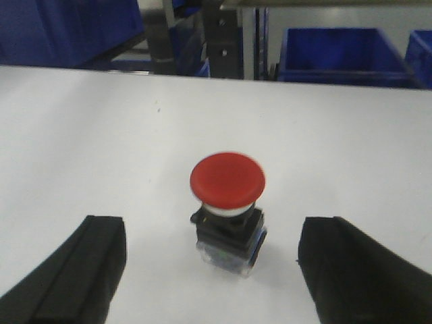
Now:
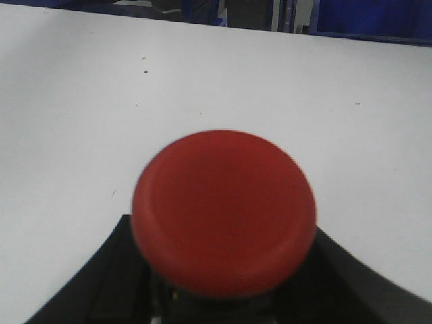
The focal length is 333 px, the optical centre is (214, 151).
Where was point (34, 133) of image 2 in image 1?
[94, 153]
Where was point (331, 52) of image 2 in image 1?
[276, 92]
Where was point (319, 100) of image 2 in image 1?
[267, 123]
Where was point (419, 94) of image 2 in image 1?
[327, 115]
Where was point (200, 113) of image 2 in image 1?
[196, 135]
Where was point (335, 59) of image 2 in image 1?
[278, 96]
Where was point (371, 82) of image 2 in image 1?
[299, 109]
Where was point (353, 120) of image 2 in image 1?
[287, 133]
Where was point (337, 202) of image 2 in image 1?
[275, 176]
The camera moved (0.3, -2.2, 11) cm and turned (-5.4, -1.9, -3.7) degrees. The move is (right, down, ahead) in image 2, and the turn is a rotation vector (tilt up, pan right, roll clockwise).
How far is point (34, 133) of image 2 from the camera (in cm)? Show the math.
In image 1: (94, 153)
Lens distortion: small
Corrected for the turn = (94, 153) rotated by (5.4, 1.9, 3.7) degrees = (107, 114)
Shift in x = 107 − 34 = 73 px
Pixels from centre = 107 − 214 = -107 px
Depth = (focal length × move right − pixels from centre × move ahead) ÷ shift = (333 × 0.3 − (-107) × 11) ÷ 73 = (99.9 − (-1177)) ÷ 73 = 1276.9 ÷ 73 = 17.5 cm
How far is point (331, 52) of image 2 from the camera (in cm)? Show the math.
In image 1: (276, 92)
Lens distortion: small
Corrected for the turn = (276, 92) rotated by (5.4, 1.9, 3.7) degrees = (294, 63)
Shift in x = 294 − 331 = -37 px
Pixels from centre = 294 − 214 = 80 px
Depth = (focal length × move right − pixels from centre × move ahead) ÷ shift = (333 × 0.3 − 80 × 11) ÷ (-37) = (99.9 − 880) ÷ (-37) = -780.1 ÷ (-37) = 21.1 cm
